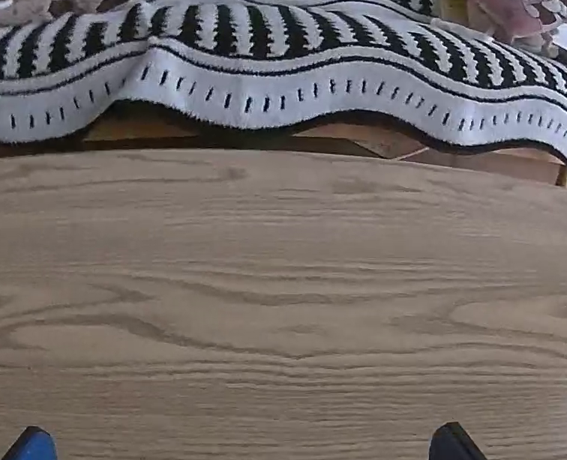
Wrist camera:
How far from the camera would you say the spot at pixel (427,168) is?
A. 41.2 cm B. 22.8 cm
A
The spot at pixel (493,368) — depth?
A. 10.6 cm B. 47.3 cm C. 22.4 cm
C
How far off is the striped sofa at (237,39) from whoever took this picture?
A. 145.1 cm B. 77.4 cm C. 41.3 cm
B
